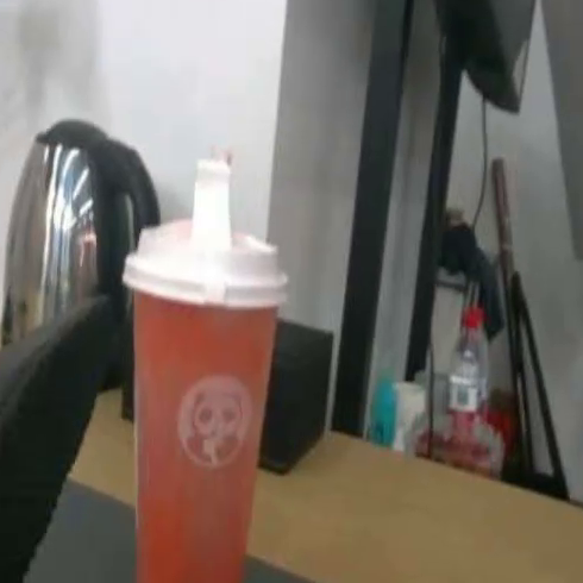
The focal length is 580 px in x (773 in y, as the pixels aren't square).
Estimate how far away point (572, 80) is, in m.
1.558
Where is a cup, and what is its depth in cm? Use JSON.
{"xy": [209, 286], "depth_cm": 27.4}
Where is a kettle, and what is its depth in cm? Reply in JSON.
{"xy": [87, 196], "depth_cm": 65.8}
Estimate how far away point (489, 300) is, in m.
1.712
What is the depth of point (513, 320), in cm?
243.4
